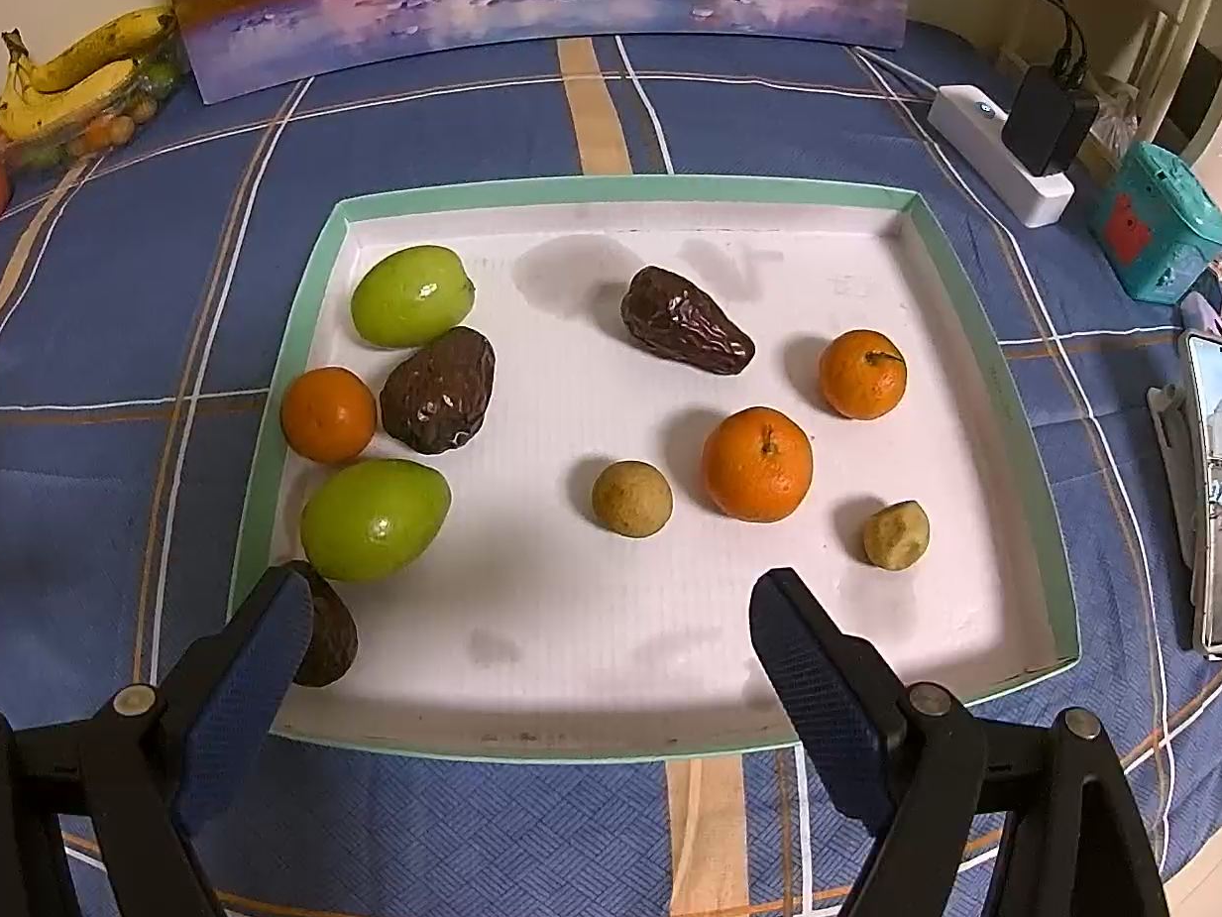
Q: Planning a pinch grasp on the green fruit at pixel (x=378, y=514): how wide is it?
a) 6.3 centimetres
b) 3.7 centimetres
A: b
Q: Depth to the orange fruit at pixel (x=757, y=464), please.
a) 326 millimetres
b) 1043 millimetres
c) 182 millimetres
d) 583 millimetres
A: c
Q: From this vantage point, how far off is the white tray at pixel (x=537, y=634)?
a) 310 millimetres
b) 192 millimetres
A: b
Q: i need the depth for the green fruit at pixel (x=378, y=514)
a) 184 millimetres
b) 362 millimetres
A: a
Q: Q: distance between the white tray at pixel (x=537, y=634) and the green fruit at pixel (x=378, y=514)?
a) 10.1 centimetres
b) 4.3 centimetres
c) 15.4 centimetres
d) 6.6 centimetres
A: d
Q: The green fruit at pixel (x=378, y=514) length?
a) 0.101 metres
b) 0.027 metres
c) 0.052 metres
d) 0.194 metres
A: c
